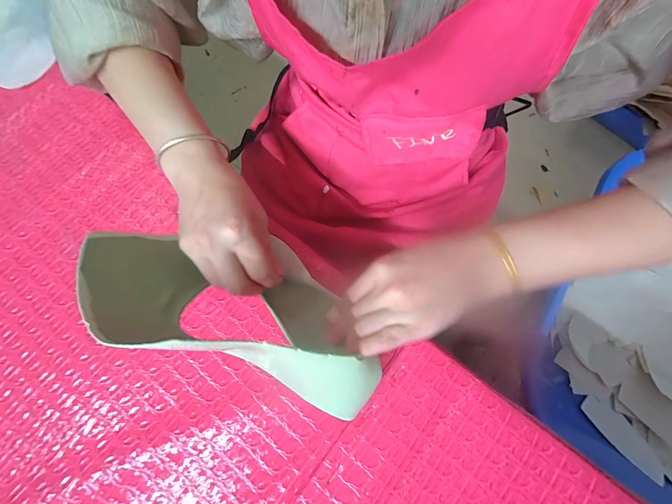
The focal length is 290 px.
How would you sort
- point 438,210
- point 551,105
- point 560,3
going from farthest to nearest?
point 438,210 → point 551,105 → point 560,3

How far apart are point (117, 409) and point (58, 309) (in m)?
0.11

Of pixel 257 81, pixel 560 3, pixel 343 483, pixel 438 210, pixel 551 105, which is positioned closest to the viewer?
pixel 560 3

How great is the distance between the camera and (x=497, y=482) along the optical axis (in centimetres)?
23.2

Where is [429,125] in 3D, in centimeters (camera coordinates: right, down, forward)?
(8.0, -10.7, 24.4)

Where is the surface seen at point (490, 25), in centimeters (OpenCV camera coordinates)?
(9.0, -13.2, 16.8)

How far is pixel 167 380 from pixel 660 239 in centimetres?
37.1

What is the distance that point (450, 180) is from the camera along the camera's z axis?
0.35 metres

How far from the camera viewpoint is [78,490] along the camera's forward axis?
227mm

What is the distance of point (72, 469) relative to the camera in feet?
0.76

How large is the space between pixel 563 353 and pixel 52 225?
78.4cm

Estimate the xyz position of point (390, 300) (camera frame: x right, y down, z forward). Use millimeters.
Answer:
(38, 33, 200)

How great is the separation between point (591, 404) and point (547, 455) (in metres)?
0.43

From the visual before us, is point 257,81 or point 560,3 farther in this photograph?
point 257,81

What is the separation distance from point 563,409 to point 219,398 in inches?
24.27

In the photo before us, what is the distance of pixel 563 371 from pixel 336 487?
53.8 centimetres

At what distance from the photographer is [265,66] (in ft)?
4.11

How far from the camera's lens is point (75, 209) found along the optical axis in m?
0.28

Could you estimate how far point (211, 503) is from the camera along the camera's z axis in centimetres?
23.1

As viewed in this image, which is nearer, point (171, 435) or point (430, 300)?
point (430, 300)

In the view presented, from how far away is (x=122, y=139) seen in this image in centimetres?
29.9

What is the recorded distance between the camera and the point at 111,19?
212 mm
